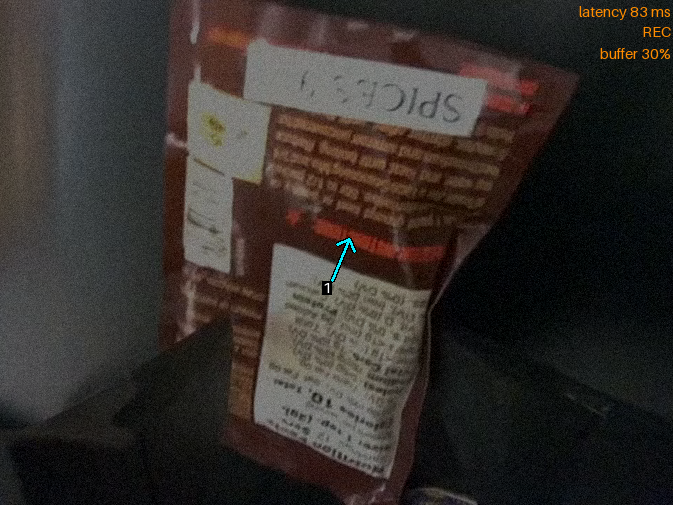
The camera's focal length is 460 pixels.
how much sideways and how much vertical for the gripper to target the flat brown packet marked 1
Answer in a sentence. Shift 1 mm to the right and 30 mm up.
